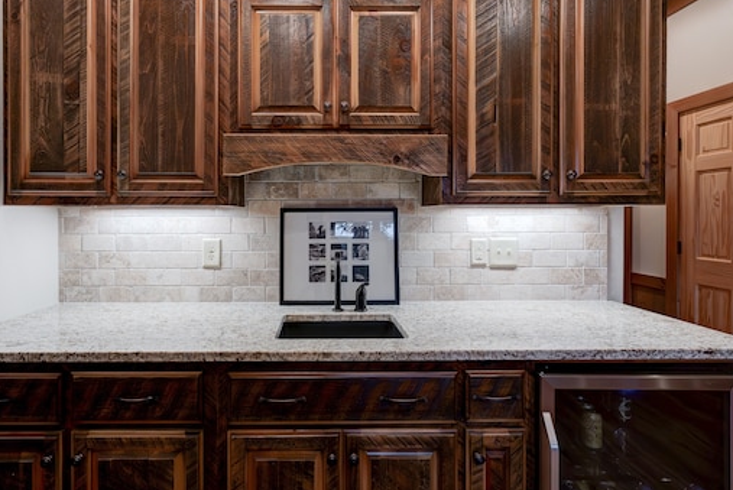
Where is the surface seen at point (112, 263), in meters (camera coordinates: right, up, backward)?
(-1.14, -0.08, -2.16)

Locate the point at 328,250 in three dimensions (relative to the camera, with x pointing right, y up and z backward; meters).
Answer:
(-0.17, -0.02, -2.21)

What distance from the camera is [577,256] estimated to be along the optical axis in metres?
2.31

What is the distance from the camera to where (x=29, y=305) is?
1.95m

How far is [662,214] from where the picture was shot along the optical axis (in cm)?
407

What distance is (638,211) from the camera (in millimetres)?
4406

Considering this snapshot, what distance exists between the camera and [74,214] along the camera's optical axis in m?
2.14

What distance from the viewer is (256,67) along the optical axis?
1.82 metres

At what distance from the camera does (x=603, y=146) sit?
6.31 feet

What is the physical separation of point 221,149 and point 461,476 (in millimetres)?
1379

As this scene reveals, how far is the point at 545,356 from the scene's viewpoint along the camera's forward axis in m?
1.54

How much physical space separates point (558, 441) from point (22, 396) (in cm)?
167

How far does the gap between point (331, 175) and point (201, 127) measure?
0.62 metres

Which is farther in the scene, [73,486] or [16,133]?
[16,133]

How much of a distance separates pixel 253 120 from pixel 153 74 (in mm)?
408

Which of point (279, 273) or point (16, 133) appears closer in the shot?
point (16, 133)

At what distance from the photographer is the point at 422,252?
7.42 ft

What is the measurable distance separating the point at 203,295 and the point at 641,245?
3790 millimetres

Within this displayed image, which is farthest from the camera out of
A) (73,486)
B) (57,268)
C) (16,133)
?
(57,268)

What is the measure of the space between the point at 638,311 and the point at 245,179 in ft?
5.69

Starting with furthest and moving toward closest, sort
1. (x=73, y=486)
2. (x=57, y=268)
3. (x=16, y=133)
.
(x=57, y=268), (x=16, y=133), (x=73, y=486)

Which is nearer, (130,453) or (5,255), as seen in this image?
(130,453)

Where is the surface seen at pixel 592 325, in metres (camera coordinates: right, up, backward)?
(0.80, -0.29, -1.83)
